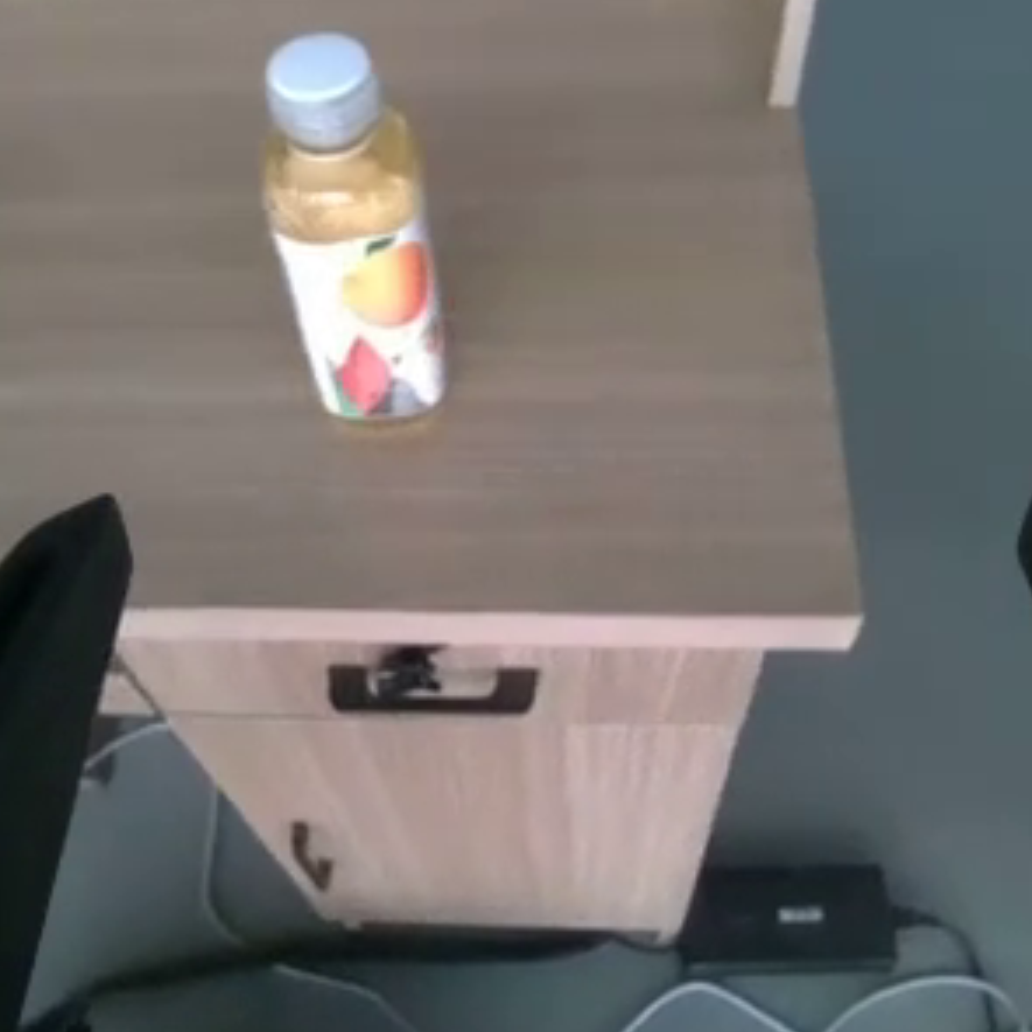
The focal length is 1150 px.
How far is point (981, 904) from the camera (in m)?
1.155
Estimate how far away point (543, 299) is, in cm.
60.1
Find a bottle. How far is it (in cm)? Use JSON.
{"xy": [348, 211], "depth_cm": 44.3}
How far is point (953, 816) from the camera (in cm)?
120.5
